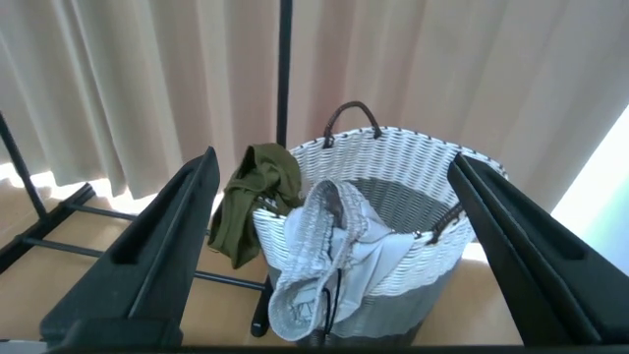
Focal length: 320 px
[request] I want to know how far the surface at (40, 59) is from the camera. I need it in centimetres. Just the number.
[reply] 87.0
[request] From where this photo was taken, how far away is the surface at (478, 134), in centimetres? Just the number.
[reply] 86.5
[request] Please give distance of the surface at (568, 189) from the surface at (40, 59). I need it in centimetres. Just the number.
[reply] 153.7
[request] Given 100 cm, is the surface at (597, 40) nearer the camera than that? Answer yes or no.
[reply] yes
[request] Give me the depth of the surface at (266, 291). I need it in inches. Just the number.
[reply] 34.0
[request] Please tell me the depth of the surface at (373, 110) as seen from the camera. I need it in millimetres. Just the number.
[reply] 846
